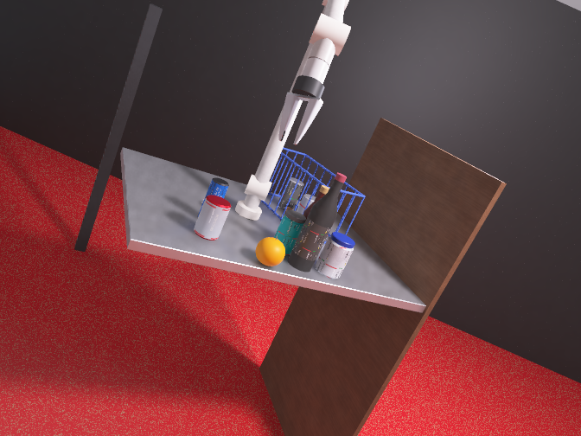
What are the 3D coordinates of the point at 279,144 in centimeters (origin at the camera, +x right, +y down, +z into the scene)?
(-3.6, -24.0, 161.6)

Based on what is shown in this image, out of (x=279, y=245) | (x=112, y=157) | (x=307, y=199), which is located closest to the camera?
(x=279, y=245)

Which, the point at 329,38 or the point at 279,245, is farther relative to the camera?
the point at 279,245

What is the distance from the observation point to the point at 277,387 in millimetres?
2306

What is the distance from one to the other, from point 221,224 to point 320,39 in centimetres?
55.7

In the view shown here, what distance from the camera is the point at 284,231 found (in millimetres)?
1464

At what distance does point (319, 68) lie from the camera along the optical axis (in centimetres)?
108.7

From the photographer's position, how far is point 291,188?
1891 millimetres

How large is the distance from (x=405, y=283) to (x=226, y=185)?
72.8 cm

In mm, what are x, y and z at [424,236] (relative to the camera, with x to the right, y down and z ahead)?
(459, 64, 1700)

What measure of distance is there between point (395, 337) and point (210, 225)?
78.5 centimetres

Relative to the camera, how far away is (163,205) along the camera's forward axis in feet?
4.787

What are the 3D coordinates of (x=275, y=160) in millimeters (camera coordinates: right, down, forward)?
(-51, -191, 1629)

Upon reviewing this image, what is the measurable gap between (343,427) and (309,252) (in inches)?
31.36

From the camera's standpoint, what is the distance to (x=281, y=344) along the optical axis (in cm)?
237.1

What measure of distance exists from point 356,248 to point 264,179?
0.471 m

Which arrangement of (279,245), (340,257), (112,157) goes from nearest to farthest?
(279,245) < (340,257) < (112,157)

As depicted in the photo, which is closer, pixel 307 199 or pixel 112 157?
pixel 307 199

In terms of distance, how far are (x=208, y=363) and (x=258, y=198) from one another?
1098 millimetres

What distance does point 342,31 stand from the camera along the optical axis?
3.572 ft

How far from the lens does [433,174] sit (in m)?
1.736

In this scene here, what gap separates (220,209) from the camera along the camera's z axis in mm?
1332
